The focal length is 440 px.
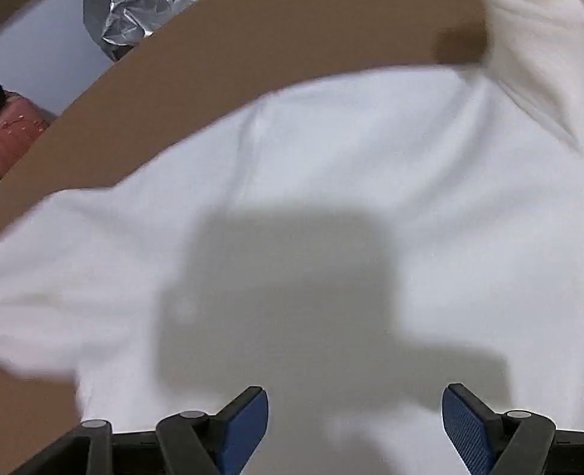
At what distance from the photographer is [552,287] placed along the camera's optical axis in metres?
0.172

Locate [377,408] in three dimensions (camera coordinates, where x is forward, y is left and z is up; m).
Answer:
(0.176, -0.035, -0.071)

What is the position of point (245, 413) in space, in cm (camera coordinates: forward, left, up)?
(10.9, 1.3, -4.5)

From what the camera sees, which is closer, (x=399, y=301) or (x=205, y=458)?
(x=205, y=458)

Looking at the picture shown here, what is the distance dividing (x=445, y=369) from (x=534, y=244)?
0.243 ft

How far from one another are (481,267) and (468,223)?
27mm

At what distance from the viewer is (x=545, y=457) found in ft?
0.217

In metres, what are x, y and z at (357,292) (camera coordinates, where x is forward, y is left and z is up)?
(0.212, -0.031, -0.026)

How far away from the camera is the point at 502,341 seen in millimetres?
168

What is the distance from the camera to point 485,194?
21.6 cm

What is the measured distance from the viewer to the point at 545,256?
0.182m

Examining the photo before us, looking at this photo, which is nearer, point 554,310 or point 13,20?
point 554,310

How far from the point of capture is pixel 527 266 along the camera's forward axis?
0.599 ft

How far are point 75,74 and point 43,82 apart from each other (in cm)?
7.8

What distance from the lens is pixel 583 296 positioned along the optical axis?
163 mm

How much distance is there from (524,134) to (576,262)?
86 mm

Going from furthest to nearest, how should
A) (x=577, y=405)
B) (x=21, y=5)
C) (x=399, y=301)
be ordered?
1. (x=21, y=5)
2. (x=399, y=301)
3. (x=577, y=405)

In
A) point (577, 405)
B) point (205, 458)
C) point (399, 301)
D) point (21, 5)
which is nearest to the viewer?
point (205, 458)

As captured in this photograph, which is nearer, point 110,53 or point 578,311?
point 578,311

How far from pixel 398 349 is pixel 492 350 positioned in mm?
41

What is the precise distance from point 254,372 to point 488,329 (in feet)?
0.370

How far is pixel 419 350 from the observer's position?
0.182 metres

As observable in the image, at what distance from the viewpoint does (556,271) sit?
175 mm
